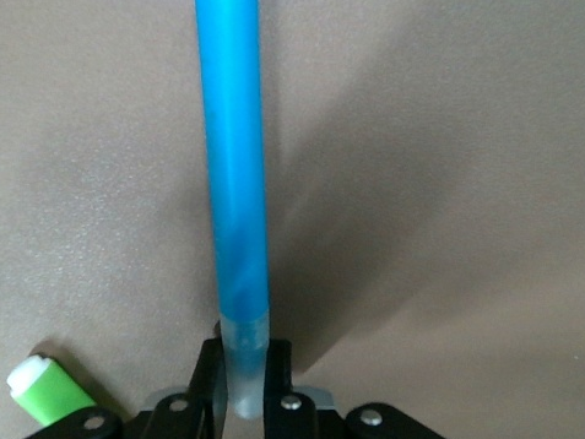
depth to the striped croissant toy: no striped croissant toy in view
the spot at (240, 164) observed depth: 11.9 cm
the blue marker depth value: 12.0 cm
